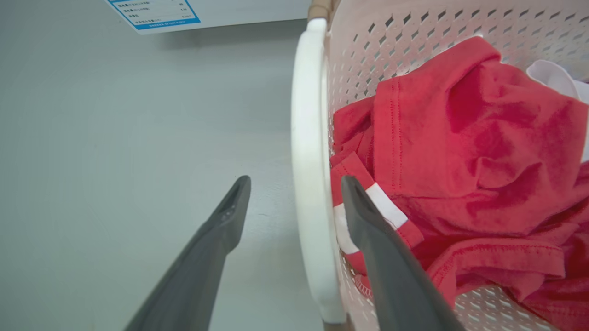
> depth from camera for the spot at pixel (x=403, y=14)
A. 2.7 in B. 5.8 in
B
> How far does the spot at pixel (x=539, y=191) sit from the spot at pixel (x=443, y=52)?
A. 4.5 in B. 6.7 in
A
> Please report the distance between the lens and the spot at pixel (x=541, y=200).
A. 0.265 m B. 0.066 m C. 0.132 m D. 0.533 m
C
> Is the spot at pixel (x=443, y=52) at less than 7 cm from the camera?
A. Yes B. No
B
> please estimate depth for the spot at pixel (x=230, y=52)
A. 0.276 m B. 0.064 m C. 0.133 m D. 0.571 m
A
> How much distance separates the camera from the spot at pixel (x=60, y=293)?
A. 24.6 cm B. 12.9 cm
A
